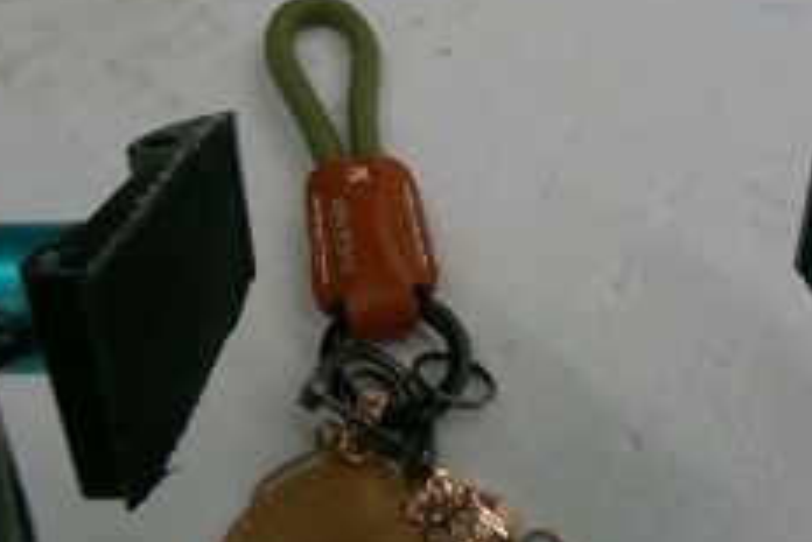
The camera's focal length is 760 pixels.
Q1. Planning a pinch grasp: is the orange tag at x=376, y=271 narrower than the 1.4in finger gap?
A1. Yes.

